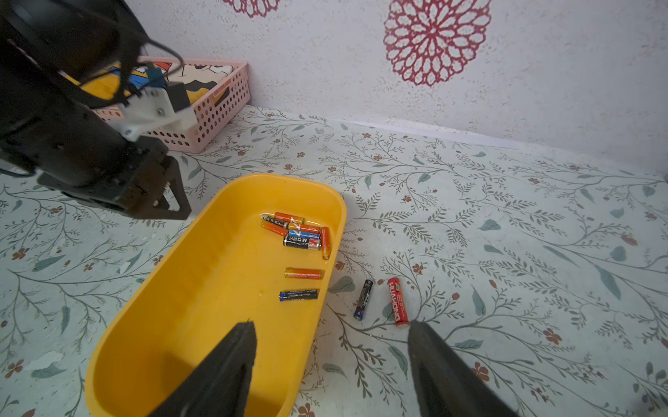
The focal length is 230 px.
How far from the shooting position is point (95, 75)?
169mm

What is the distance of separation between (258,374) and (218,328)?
0.209 ft

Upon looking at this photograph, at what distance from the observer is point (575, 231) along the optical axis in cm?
32.2

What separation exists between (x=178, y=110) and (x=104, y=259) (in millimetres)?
220

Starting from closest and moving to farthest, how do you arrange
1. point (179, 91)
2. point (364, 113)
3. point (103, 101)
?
point (103, 101), point (179, 91), point (364, 113)

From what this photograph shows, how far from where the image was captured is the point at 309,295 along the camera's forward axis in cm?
26.2

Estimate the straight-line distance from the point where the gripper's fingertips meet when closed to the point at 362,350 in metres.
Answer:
0.166

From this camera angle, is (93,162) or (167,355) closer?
(93,162)

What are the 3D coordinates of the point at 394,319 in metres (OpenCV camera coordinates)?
(0.069, 0.115, 0.251)

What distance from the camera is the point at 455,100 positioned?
464 millimetres

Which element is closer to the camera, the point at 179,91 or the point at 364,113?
the point at 179,91

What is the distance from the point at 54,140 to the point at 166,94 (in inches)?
4.12

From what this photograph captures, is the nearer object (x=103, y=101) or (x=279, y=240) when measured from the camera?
(x=103, y=101)

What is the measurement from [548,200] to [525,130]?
0.164m

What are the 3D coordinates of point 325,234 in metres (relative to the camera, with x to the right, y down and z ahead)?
(-0.007, 0.038, 0.316)

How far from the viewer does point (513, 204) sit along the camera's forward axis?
358 millimetres

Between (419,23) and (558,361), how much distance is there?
478 millimetres

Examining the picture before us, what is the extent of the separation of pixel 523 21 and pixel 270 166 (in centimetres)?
46.4

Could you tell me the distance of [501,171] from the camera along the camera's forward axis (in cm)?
40.7

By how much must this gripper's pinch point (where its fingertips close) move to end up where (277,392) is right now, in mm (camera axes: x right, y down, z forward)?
(-49, 110, 118)

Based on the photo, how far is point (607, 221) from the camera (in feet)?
1.086

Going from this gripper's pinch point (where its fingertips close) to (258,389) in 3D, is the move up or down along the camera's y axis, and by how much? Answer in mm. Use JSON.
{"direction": "down", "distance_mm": 108}

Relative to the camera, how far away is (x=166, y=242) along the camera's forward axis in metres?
0.326

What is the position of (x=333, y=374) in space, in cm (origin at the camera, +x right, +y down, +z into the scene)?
(0.2, 15.1, 22.1)

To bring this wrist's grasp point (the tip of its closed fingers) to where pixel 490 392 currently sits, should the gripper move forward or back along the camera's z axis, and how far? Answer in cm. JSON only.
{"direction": "back", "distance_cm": 3.3}

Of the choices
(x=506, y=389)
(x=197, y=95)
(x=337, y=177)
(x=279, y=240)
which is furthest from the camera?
(x=197, y=95)

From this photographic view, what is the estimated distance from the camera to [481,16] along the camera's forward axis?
376 millimetres
